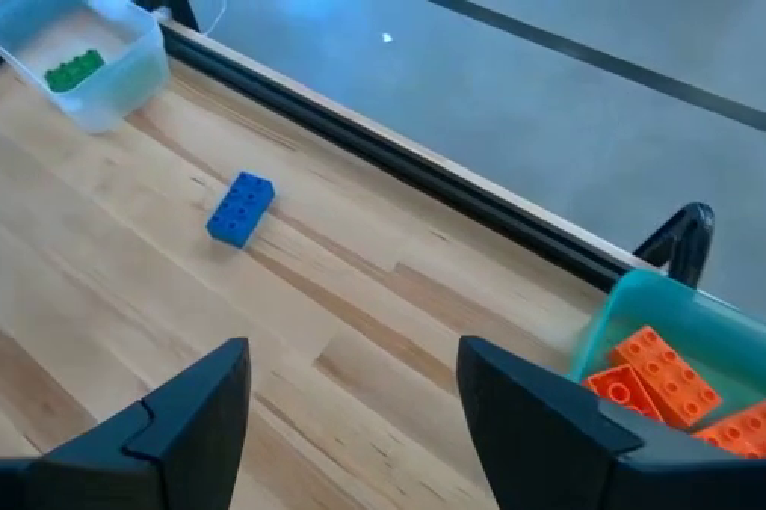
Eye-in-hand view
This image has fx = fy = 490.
Counting pixel columns from the left edge, does the orange-red block seen at (685, 399) come after the middle column?
Answer:
Yes
Trimming the image upward from its lower edge, which of the blue block seen at (248, 198) or the orange-red block seen at (685, 399) is the first to be trimmed off?
Answer:
The orange-red block
Is the statement 'the blue block seen at (248, 198) is to the right of the gripper, as the camera sees it' false or true?
Answer:
False
Rotate the picture so its right edge becomes the top. Is the blue block seen at (248, 198) now below or above the orange-red block seen at (685, 399)?
Answer:
Below
